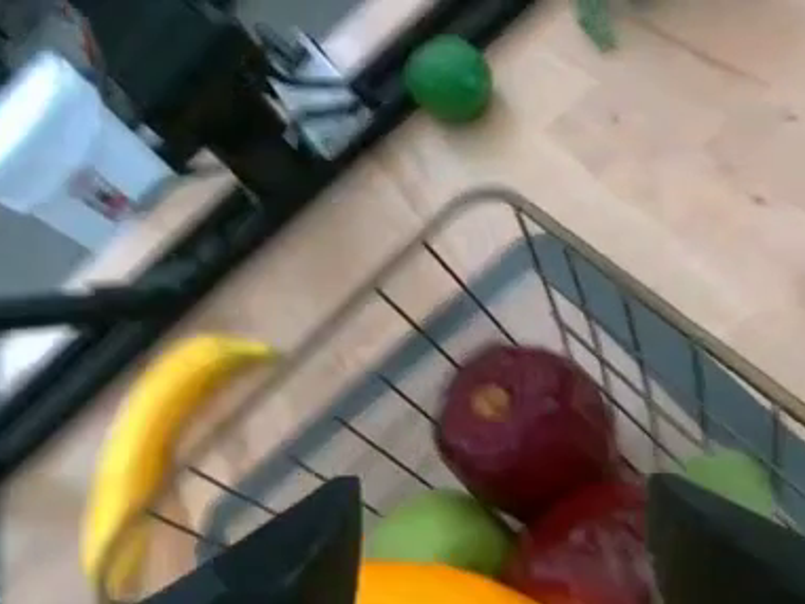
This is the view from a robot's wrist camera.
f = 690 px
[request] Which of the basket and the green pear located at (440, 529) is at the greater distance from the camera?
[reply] the basket
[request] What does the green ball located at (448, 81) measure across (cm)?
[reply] 6.0 centimetres
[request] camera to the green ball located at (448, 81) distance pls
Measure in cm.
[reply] 44.6 centimetres
